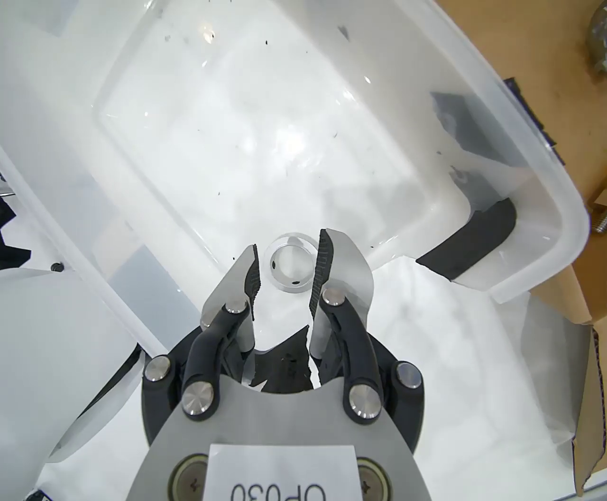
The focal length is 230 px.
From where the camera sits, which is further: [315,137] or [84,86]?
[84,86]

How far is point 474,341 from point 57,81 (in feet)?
1.362

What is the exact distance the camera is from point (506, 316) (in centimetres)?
16.6

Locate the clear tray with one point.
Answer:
[236, 141]

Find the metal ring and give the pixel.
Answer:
(289, 271)

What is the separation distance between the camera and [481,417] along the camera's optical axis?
194mm

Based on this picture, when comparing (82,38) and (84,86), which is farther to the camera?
(84,86)

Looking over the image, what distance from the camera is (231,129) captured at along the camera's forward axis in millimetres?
181

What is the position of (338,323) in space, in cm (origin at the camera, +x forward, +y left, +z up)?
(7.8, -1.6, -2.7)

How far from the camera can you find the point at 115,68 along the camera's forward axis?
190mm

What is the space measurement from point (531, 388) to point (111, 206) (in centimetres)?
42.3

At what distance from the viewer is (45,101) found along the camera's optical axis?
0.204 metres

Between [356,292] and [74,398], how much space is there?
1.067ft

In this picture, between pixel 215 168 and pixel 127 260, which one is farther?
pixel 127 260

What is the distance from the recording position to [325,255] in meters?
0.112

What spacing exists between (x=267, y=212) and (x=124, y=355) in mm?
280

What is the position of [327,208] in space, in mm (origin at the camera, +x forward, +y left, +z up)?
(179, -27, 29)

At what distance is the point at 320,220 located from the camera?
0.183 m

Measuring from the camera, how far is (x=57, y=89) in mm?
192
